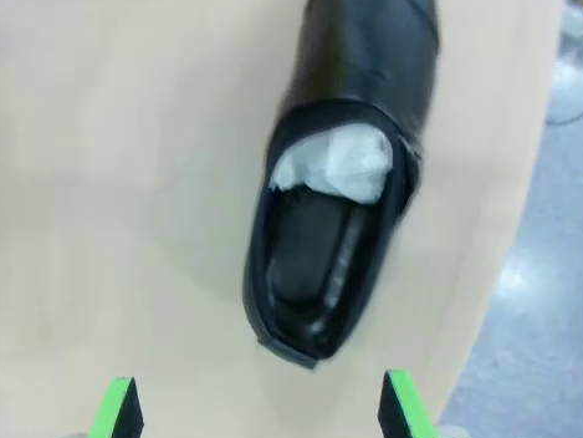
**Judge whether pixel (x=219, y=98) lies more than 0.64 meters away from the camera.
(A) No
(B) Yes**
A

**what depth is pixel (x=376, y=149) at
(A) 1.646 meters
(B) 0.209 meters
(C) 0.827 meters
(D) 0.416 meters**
B

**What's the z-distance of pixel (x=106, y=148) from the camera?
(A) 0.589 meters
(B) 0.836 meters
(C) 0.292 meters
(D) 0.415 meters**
C

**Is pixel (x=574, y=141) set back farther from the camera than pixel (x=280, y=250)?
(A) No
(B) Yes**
B

